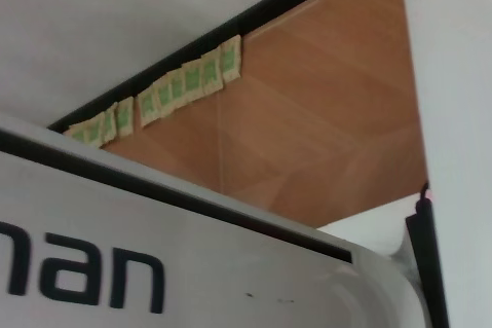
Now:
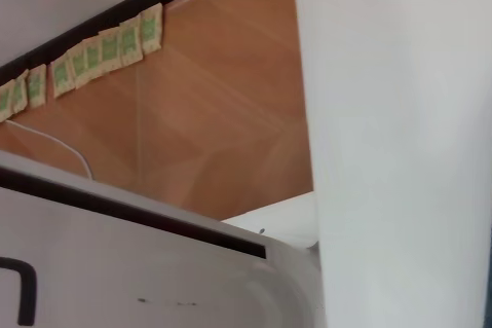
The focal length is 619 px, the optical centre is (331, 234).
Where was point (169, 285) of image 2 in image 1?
[272, 284]
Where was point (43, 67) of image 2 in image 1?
[131, 99]
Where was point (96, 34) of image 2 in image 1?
[179, 66]
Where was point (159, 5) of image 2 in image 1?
[238, 37]
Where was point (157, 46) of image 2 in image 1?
[237, 75]
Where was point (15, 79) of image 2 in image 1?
[105, 111]
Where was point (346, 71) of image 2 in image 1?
[458, 66]
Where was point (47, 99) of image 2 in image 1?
[135, 128]
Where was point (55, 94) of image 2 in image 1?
[142, 123]
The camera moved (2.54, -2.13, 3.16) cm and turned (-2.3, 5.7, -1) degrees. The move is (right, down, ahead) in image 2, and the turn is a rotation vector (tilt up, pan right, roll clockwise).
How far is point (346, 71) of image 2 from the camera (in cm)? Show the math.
Match in image 1: (458, 66)
Lens distortion: small
Corrected for the turn = (458, 66) rotated by (2.3, -5.7, 1) degrees = (399, 44)
Disparity in x = 399 - 346 = 53 px
Pixels from centre = 399 - 331 = 68 px
Depth = (focal length * move right - pixels from centre * move ahead) / disparity = (619 * 2.54 - 68 * 3.16) / 53 = (1572.26 - 214.88) / 53 = 1357.38 / 53 = 25.6 cm
